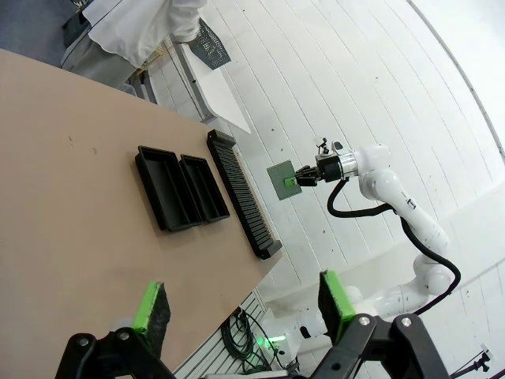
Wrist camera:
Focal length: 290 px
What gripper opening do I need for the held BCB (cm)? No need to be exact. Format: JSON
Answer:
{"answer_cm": 7}
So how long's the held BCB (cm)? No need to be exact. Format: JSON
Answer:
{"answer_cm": 11}
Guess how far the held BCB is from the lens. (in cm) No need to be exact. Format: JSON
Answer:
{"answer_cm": 88}
